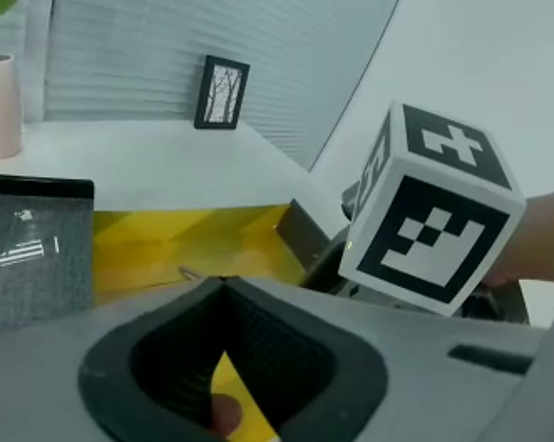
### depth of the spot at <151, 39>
The depth is 320 millimeters.

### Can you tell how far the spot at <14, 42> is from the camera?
Approximately 164 millimeters.

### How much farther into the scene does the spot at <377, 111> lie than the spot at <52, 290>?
865 millimeters, approximately.

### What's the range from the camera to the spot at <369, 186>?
Its depth is about 135 millimeters.

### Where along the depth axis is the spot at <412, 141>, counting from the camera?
106 millimeters.

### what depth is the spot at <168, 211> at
Around 224 millimeters.

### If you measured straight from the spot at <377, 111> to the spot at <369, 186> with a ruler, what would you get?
They're about 1019 millimeters apart.

